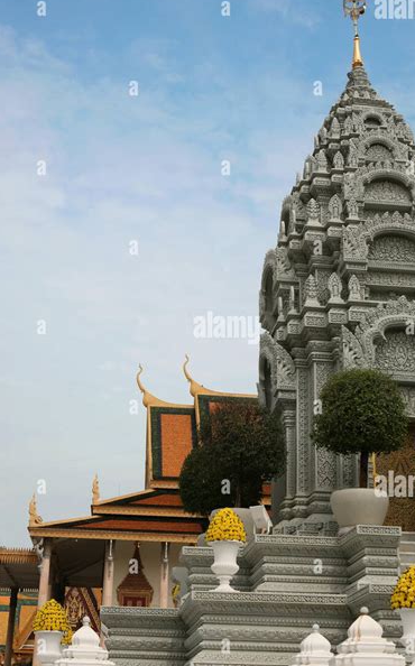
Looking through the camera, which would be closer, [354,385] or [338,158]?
[354,385]

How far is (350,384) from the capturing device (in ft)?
48.3

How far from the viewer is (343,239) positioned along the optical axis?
18.0 meters

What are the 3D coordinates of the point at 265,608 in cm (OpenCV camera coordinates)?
(78, 372, 1209)

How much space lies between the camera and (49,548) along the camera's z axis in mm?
22408

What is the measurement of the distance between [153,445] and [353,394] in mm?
11055

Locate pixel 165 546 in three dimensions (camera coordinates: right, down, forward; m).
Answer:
(-1.05, 5.34, 22.44)

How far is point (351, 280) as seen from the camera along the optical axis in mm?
17711

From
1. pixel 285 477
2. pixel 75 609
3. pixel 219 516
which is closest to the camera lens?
pixel 219 516

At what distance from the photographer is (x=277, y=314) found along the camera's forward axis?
1965 cm

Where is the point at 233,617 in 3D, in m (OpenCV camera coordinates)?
(0.35, 3.81, 11.98)

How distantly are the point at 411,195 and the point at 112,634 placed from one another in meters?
10.9

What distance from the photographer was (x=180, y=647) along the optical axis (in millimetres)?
12796

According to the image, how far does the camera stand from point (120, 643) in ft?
40.5

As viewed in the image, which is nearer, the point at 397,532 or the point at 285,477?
the point at 397,532

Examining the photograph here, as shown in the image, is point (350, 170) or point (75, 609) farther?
point (75, 609)

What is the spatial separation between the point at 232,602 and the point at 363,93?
13161 mm

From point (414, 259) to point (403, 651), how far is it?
9459 millimetres

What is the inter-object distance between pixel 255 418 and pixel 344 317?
8.65 feet

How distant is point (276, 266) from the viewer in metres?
19.5

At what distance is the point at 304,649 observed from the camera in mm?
7353

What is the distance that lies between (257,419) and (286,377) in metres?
1.40

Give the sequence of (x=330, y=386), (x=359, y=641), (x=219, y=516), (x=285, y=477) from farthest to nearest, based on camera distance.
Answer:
(x=285, y=477) → (x=330, y=386) → (x=219, y=516) → (x=359, y=641)
